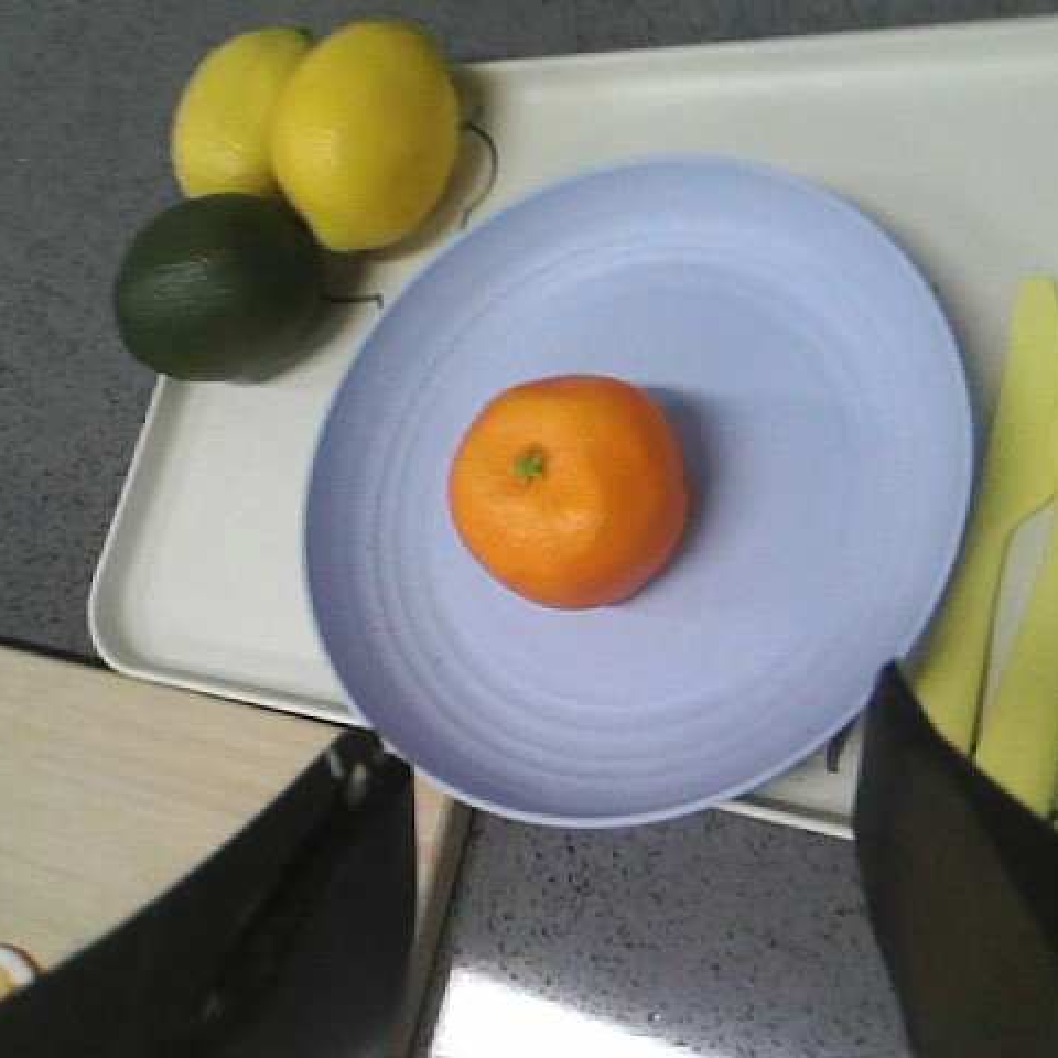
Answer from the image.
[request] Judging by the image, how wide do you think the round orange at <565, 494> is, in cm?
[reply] About 7.2 cm
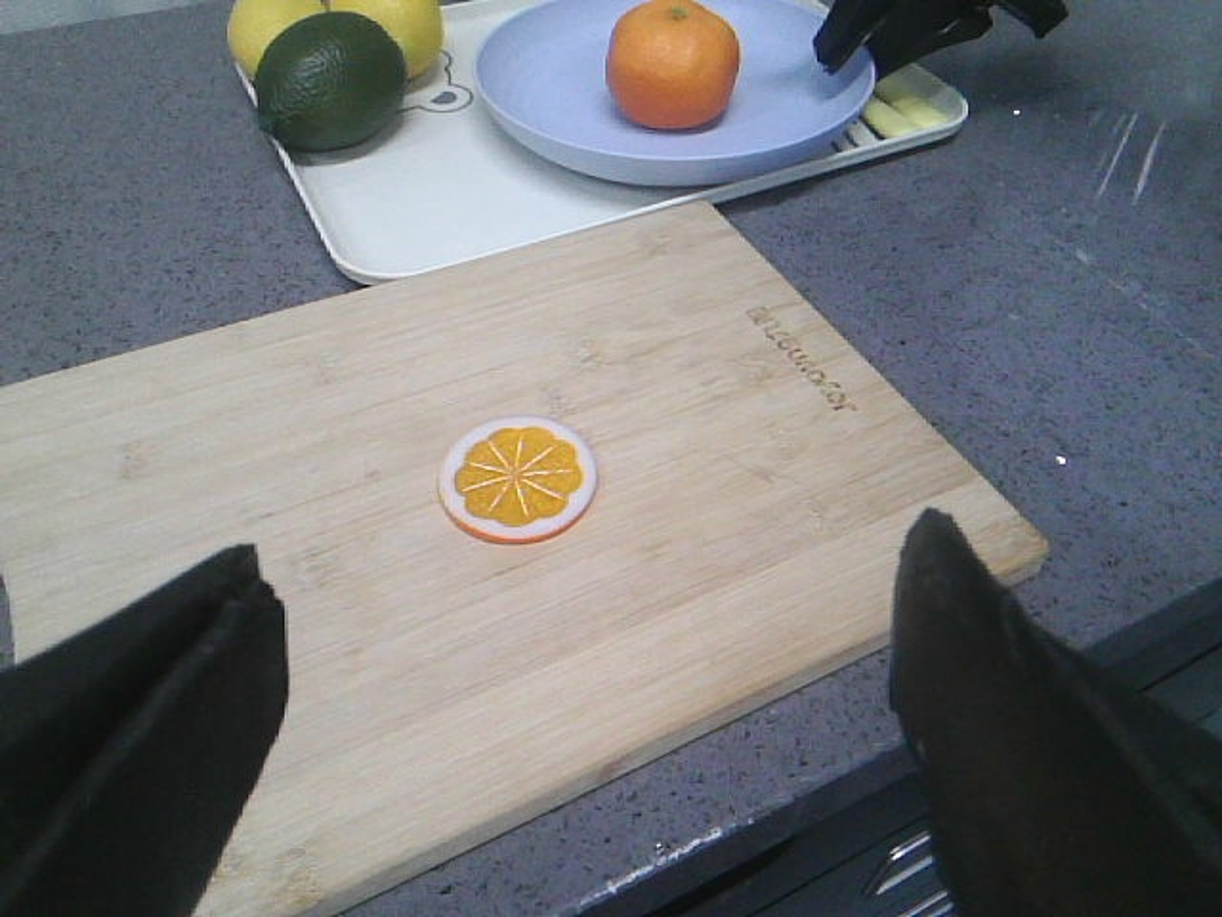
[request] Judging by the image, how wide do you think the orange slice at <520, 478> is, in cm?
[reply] About 5.7 cm
